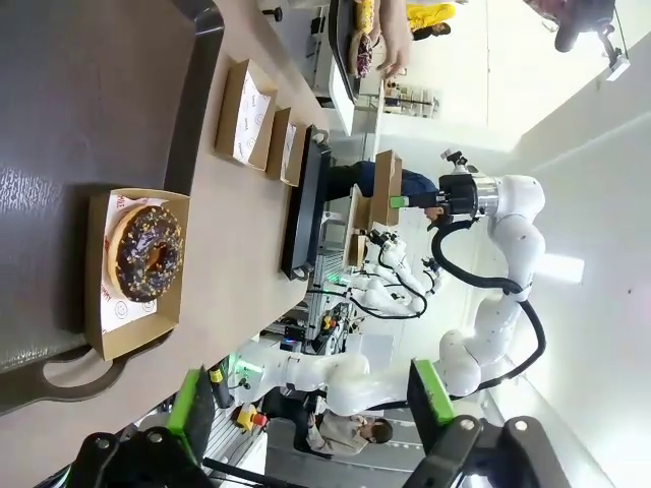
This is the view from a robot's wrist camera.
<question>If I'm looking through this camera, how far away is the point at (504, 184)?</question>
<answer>Approximately 0.722 m</answer>
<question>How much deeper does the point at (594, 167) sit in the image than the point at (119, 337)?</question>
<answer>Approximately 1.889 m</answer>
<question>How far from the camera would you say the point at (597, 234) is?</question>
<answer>Approximately 2.136 m</answer>
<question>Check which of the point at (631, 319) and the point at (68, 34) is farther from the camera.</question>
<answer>The point at (631, 319)</answer>
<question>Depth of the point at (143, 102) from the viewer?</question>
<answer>Approximately 0.325 m</answer>
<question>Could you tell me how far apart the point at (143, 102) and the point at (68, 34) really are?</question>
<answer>Approximately 0.122 m</answer>
